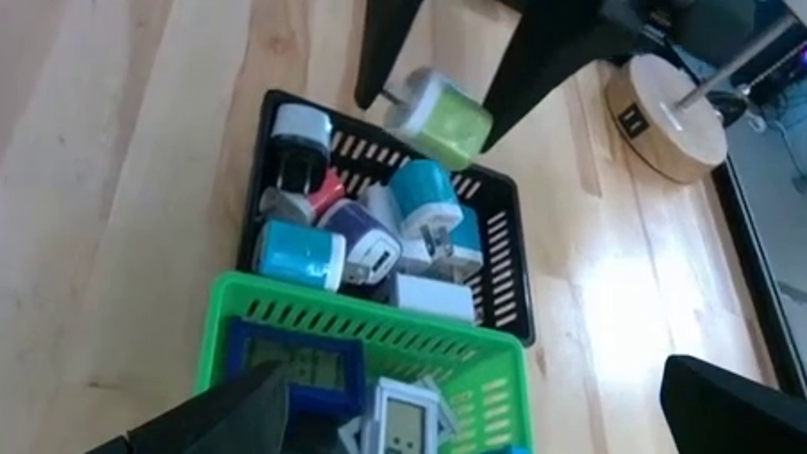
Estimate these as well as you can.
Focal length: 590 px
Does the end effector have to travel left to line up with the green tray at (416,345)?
Yes.
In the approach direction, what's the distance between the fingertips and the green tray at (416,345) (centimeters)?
About 16 centimeters along the axis.
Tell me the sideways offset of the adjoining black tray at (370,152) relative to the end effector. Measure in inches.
About 2 inches to the left, I think.
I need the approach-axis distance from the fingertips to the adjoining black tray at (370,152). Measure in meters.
Approx. 0.24 meters.
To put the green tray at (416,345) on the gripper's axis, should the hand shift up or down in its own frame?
Move the gripper down.
